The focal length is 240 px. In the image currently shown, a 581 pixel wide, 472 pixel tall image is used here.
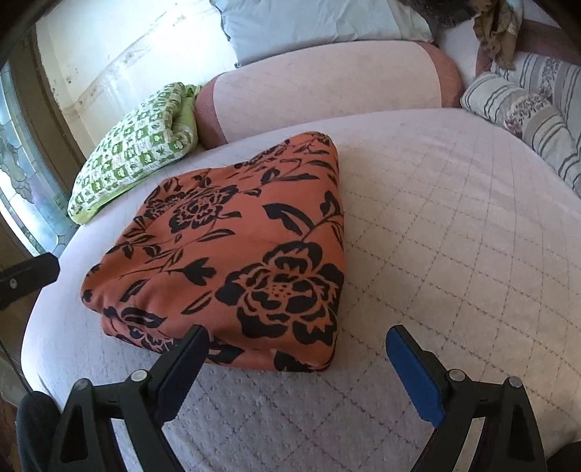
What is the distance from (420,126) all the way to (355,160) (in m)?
0.22

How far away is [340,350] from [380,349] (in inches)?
1.17

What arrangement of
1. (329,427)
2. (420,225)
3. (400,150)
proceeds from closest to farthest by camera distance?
1. (329,427)
2. (420,225)
3. (400,150)

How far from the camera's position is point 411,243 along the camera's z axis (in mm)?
205

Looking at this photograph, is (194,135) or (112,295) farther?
(194,135)

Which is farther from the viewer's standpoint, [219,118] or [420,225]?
[219,118]

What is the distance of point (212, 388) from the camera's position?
0.15 m

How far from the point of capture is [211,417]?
134 mm

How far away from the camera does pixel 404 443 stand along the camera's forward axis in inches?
3.55

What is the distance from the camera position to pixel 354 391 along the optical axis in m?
0.13

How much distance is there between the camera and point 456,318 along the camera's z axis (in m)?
0.14

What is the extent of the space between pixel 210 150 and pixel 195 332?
61.1 centimetres

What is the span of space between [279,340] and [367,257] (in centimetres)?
12.2

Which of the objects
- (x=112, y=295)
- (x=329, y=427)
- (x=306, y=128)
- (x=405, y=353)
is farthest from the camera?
(x=306, y=128)

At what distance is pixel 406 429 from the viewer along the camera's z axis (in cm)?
9.7

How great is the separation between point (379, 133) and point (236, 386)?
0.46 metres

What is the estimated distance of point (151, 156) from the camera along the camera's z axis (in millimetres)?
543

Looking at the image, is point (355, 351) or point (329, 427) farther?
point (355, 351)

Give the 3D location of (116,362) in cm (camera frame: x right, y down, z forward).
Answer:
(-20.4, 14.0, 18.6)

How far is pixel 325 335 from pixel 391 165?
277 millimetres

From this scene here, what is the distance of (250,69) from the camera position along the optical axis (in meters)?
0.56

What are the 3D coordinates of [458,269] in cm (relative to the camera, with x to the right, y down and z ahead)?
(15.0, 2.6, 16.9)

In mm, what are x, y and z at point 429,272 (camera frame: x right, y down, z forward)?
(121, 30, 177)
